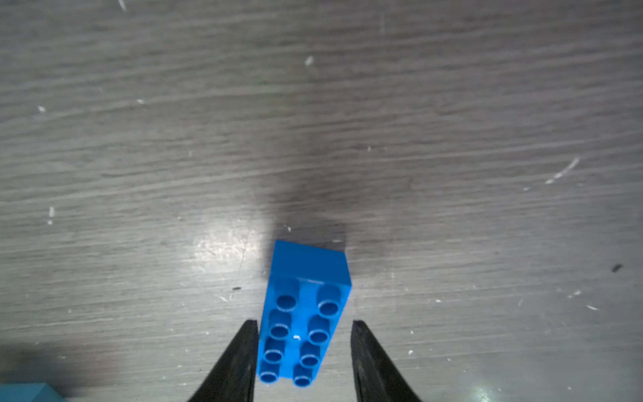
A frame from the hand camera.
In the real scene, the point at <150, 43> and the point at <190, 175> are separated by 3.9 cm, point to point.
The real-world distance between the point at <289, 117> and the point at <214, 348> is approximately 12.9 cm.
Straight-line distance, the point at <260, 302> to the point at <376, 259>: 6.1 cm.
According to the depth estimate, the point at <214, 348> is 13.1 cm from the camera.
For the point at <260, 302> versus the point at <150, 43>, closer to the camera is the point at <150, 43>.
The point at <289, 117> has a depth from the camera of 7.6 cm.
